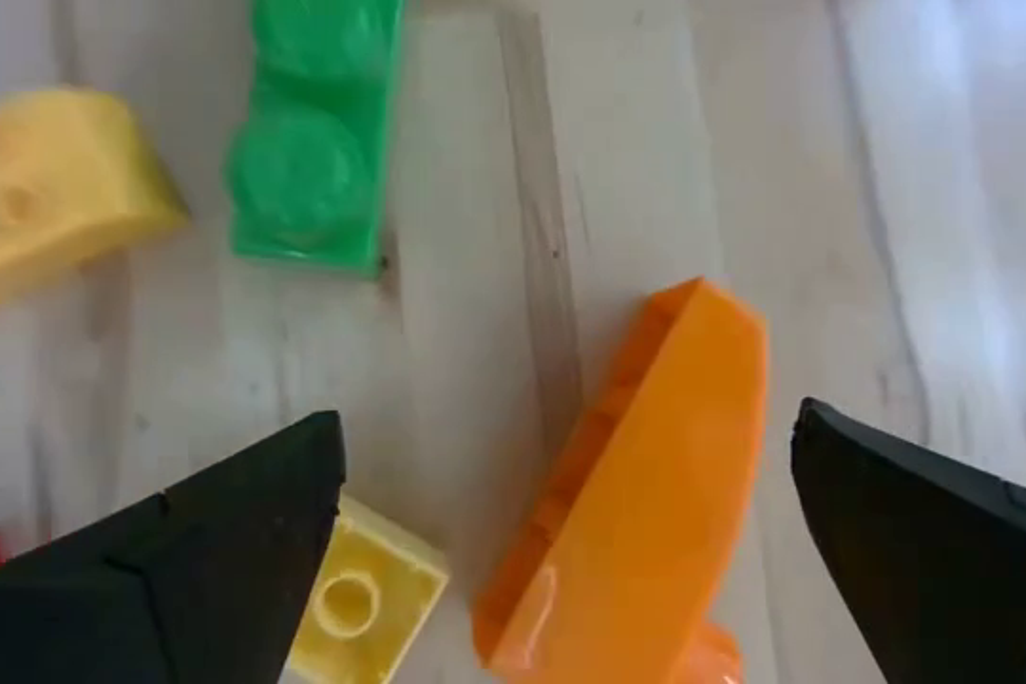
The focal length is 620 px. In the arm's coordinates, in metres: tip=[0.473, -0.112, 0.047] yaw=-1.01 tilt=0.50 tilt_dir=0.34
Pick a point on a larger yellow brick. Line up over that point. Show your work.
Larger yellow brick: at (29, 181)
Where the gripper would land: (534, 433)
Gap right in the picture ~ -0.115 m
Gap up in the picture ~ 0.054 m
Picture right, in the arm's axes = (cos(yaw), sin(yaw)) = (cos(-1.01), sin(-1.01)) = (0.532, -0.847)
Picture up, in the arm's axes = (-sin(yaw), cos(yaw)) = (0.847, 0.532)
Move = gap right * picture right + gap up * picture up = -0.115 * (0.532, -0.847) + 0.054 * (0.847, 0.532) = (-0.015, 0.126) m
New position = tip + move = (0.473, -0.112) + (-0.015, 0.126) = (0.458, 0.014) m
Distance to move = sqrt((-0.015)**2 + 0.126**2) = 0.127 m
Lined up to begin with (within 0.02 m)? 0.127 >= 0.02, so no
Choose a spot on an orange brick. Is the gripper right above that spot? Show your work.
Orange brick: at (637, 489)
Where the gripper would land: (534, 433)
Gap right in the picture ~ 0.019 m
Gap up in the picture ~ -0.012 m
Picture right, in the arm's axes = (cos(yaw), sin(yaw)) = (cos(-1.01), sin(-1.01)) = (0.532, -0.847)
Picture up, in the arm's axes = (-sin(yaw), cos(yaw)) = (0.847, 0.532)
Move = gap right * picture right + gap up * picture up = 0.019 * (0.532, -0.847) + (-0.012) * (0.847, 0.532) = (0.000, -0.022) m
New position = tip + move = (0.473, -0.112) + (0.000, -0.022) = (0.473, -0.134) m
Distance to move = sqrt(0.000**2 + (-0.022)**2) = 0.022 m
Lined up (within 0.02 m)? 0.022 >= 0.02, so no
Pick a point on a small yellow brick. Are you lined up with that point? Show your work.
Small yellow brick: at (356, 603)
Where the gripper would land: (534, 433)
Gap right in the picture ~ -0.042 m
Gap up in the picture ~ -0.036 m
Picture right, in the arm's axes = (cos(yaw), sin(yaw)) = (cos(-1.01), sin(-1.01)) = (0.532, -0.847)
Picture up, in the arm's axes = (-sin(yaw), cos(yaw)) = (0.847, 0.532)
Move = gap right * picture right + gap up * picture up = -0.042 * (0.532, -0.847) + (-0.036) * (0.847, 0.532) = (-0.053, 0.016) m
New position = tip + move = (0.473, -0.112) + (-0.053, 0.016) = (0.420, -0.096) m
Distance to move = sqrt((-0.053)**2 + 0.016**2) = 0.055 m
Lined up (within 0.02 m)? 0.055 >= 0.02, so no
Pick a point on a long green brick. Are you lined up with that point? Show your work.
Long green brick: at (310, 147)
Where the gripper would land: (534, 433)
Gap right in the picture ~ -0.053 m
Gap up in the picture ~ 0.059 m
Picture right, in the arm's axes = (cos(yaw), sin(yaw)) = (cos(-1.01), sin(-1.01)) = (0.532, -0.847)
Picture up, in the arm's axes = (-sin(yaw), cos(yaw)) = (0.847, 0.532)
Move = gap right * picture right + gap up * picture up = -0.053 * (0.532, -0.847) + 0.059 * (0.847, 0.532) = (0.022, 0.076) m
New position = tip + move = (0.473, -0.112) + (0.022, 0.076) = (0.495, -0.036) m
Distance to move = sqrt(0.022**2 + 0.076**2) = 0.079 m
Lined up (within 0.02 m)? 0.079 >= 0.02, so no
